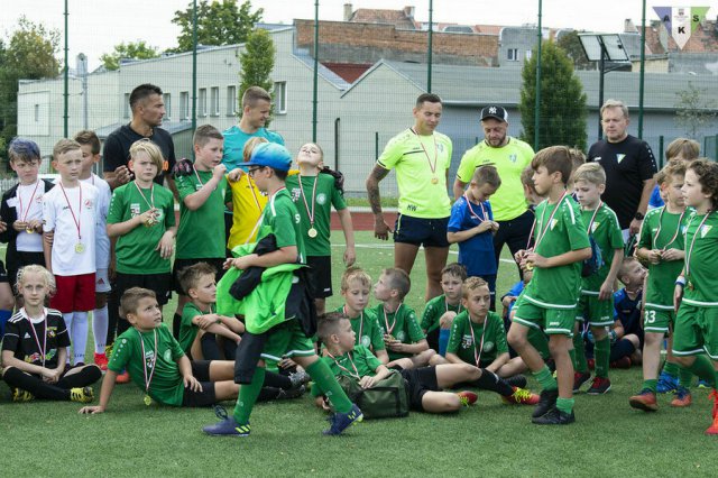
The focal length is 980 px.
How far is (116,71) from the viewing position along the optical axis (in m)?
22.2

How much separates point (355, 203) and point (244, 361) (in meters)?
22.6

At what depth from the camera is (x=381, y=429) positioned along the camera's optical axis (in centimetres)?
589

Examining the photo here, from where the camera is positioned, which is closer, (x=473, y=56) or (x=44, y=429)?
(x=44, y=429)

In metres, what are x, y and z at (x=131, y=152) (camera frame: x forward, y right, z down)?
(7.30, -1.70, -0.65)

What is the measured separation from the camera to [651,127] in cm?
3631

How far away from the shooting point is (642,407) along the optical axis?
6309 mm

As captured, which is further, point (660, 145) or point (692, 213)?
point (660, 145)

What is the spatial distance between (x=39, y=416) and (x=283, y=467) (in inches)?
77.3

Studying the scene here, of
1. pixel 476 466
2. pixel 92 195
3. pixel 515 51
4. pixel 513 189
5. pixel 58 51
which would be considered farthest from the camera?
pixel 515 51

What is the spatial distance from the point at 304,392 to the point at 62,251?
6.84ft

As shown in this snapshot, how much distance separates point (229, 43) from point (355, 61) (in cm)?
714

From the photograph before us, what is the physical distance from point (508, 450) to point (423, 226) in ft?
11.4

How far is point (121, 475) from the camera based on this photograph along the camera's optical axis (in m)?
4.85

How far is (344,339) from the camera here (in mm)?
6477

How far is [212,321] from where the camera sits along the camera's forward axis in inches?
274

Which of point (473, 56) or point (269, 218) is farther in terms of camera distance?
point (473, 56)

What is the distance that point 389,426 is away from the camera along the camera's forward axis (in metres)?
5.95

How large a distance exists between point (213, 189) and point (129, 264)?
33.0 inches

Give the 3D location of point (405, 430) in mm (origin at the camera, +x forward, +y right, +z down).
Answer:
(5859, 279, 1148)

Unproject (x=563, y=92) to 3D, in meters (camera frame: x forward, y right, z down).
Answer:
(25.94, 5.44, -3.89)

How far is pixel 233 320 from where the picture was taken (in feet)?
23.5

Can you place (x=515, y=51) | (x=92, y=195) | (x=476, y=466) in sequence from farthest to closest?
(x=515, y=51), (x=92, y=195), (x=476, y=466)
